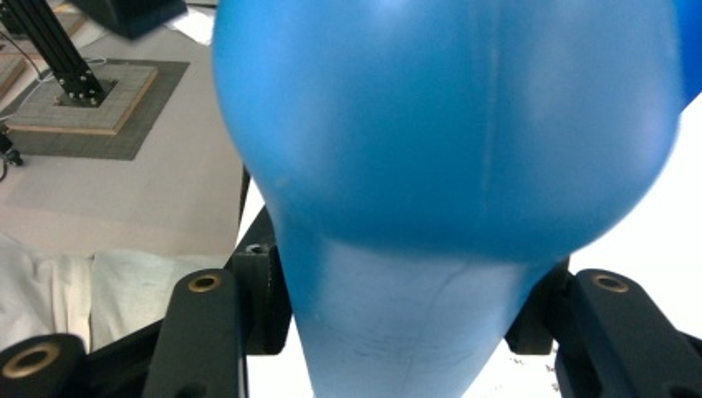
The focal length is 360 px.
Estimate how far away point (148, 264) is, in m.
0.418
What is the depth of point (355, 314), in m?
0.062
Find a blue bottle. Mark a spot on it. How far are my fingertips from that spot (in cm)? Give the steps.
Where the fingertips would meet: at (378, 219), depth ~ 11.2 cm
Blue bottle: at (452, 126), depth ~ 3.9 cm
Ahead = object depth - fingertip depth = 3.9 - 11.2 = -7.3 cm
Right of the fingertips ~ 0.2 cm
Down from the fingertips ~ -1.4 cm
Total distance = sqrt(ahead**2 + right**2 + down**2) = sqrt((-7.3)**2 + 0.2**2 + (-1.4)**2) = 7.4 cm
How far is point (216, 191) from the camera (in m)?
1.253
